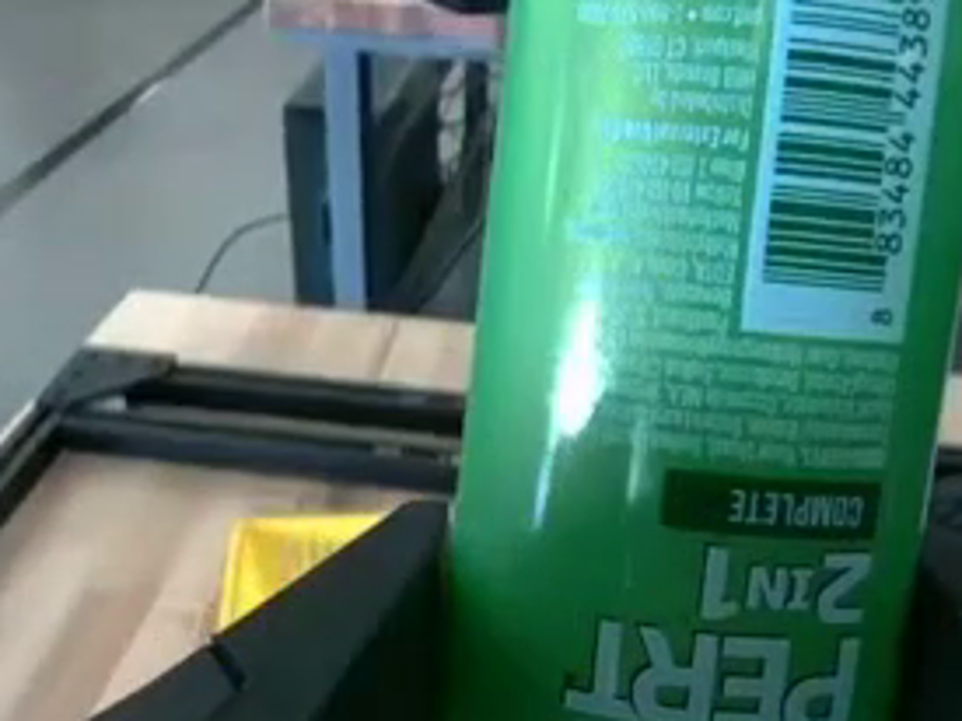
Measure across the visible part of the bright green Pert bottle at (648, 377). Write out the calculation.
Physical span ≈ 3.6 cm
Edges: (474, 358), (940, 410)
Span in the image = √((940 - 474)² + (410 - 358)²) = 469 px
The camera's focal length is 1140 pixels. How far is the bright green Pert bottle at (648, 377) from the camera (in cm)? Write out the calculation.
Distance from the camera = focal length × physical span / span in the image = 1140 × 3.6 / 469 = 8.8 cm
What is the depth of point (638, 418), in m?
0.082
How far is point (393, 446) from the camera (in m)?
0.638
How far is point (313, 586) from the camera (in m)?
0.086
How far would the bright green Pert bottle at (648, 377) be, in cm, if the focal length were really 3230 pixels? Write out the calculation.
Distance from the camera = focal length × physical span / span in the image = 3230 × 3.6 / 469 = 24.8 cm
